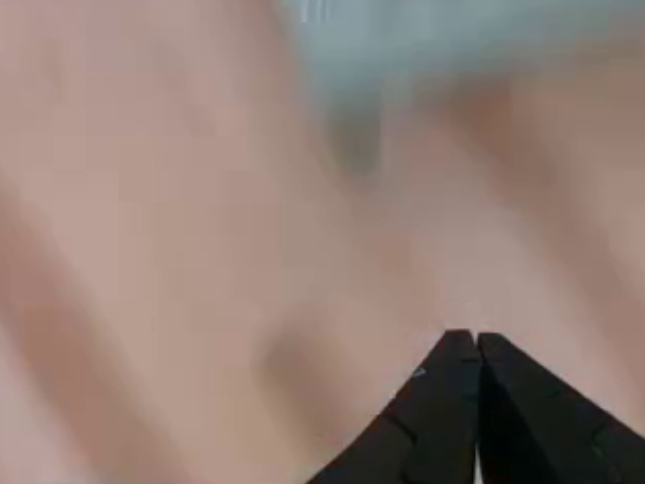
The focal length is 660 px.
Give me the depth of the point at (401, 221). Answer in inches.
11.7 inches
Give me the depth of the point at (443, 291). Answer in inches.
11.5 inches
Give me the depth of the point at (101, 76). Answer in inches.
12.5 inches
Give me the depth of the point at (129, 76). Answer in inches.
12.5 inches
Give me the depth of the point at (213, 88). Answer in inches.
12.3 inches
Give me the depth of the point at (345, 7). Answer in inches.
12.1 inches
